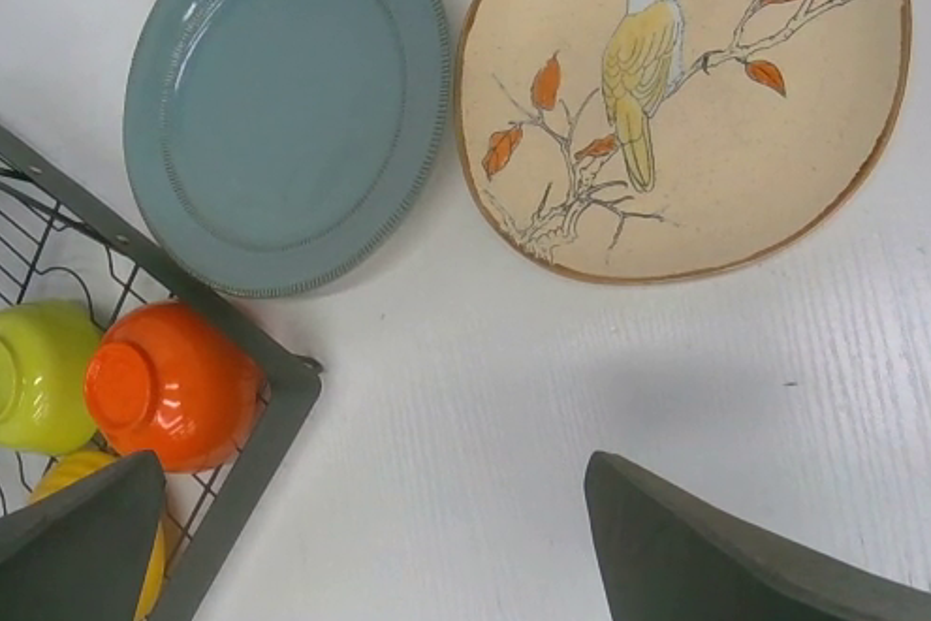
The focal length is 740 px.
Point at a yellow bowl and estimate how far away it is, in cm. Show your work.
Position in the image: (23, 364)
Edge pixels: (24, 450), (33, 304)
Apparent span = sqrt((33 - 24)**2 + (450 - 304)**2) = 146 px
Real span ~ 9.8 cm
Depth = focal length * real span / apparent span = 740 * 9.8 / 146 = 49.7 cm
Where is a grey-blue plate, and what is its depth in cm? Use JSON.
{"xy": [290, 85], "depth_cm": 42.4}
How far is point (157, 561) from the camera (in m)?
0.474
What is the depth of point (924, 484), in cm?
31.5
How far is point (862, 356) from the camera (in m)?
0.324
